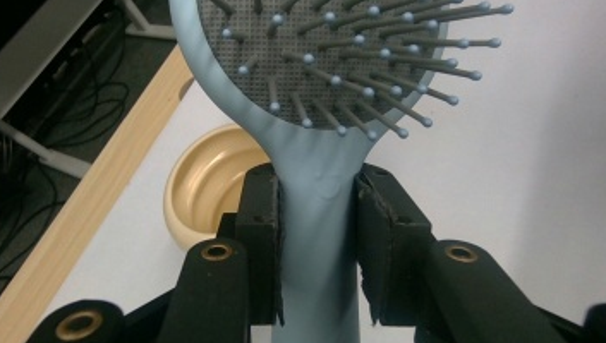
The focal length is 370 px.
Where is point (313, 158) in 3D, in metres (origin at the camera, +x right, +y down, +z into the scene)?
(0.002, -0.003, 0.088)

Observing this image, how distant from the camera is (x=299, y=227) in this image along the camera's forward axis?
9.0cm

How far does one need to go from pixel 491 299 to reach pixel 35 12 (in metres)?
1.805

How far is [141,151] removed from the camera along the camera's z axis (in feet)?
1.458

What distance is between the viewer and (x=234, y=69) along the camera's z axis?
84 mm

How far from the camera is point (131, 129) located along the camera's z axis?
47.1 centimetres

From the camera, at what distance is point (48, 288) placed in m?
0.384

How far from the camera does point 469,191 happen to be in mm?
295

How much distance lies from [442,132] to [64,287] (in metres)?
0.384

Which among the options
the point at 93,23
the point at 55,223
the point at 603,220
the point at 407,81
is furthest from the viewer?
the point at 93,23

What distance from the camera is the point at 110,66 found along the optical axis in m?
1.740

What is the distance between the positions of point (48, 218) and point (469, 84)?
5.037 feet

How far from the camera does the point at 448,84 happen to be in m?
0.347

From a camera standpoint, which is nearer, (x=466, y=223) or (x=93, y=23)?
(x=466, y=223)

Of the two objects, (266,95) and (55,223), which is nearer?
(266,95)

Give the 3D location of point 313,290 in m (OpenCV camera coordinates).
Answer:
(0.002, 0.028, 0.088)

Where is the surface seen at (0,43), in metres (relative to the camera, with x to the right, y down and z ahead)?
(-1.123, -0.476, 1.313)

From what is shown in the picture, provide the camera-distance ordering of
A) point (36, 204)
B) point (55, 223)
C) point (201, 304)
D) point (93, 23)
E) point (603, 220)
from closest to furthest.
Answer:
point (201, 304) < point (603, 220) < point (55, 223) < point (36, 204) < point (93, 23)

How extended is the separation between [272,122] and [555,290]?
0.251 m

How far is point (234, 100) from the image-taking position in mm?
85

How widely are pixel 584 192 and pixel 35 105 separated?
78.38 inches

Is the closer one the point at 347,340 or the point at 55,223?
the point at 347,340

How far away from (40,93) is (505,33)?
75.60 inches
